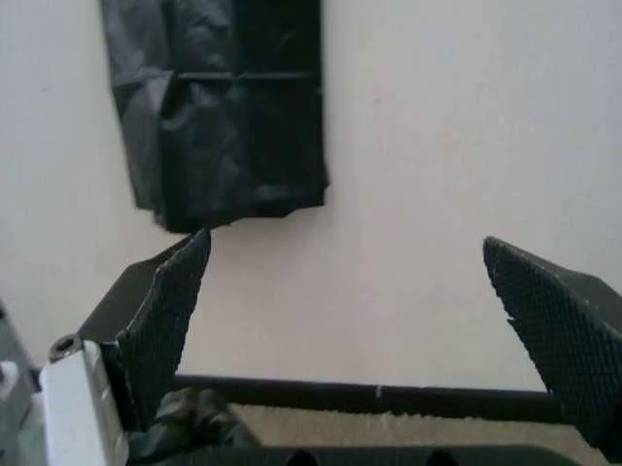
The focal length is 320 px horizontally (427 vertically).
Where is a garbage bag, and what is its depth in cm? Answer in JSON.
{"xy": [217, 78], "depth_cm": 37.5}
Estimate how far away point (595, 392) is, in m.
0.076
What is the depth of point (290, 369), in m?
0.621
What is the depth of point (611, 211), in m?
0.428
